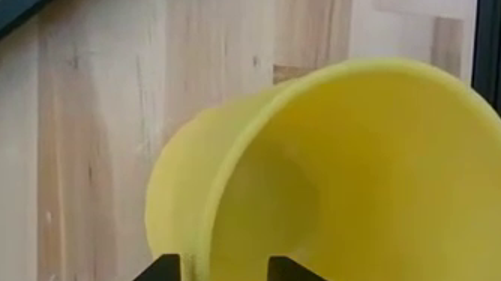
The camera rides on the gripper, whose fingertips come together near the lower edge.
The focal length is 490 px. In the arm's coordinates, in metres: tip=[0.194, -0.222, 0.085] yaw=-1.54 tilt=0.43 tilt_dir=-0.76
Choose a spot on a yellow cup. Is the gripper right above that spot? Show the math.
Yellow cup: pixel (348, 172)
Going straight down, the gripper lands at: (134, 225)
Gap right in the image ≈ 0.067 m
Gap up in the image ≈ 0.022 m
Image right, in the arm's axes = (cos(yaw), sin(yaw)) = (cos(-1.54), sin(-1.54)) = (0.031, -1.000)
Image up, in the arm's axes = (-sin(yaw), cos(yaw)) = (1.000, 0.031)
Move = gap right × image right + gap up × image up = 0.067 × (0.031, -1.000) + 0.022 × (1.000, 0.031) = (0.024, -0.066) m
Goal = tip + move = (0.194, -0.222) + (0.024, -0.066) = (0.218, -0.288) m
Length of the move = √(0.024² + (-0.066)²) = 0.070 m
Lined up (within 0.02 m)? 0.070 ≥ 0.02, so no
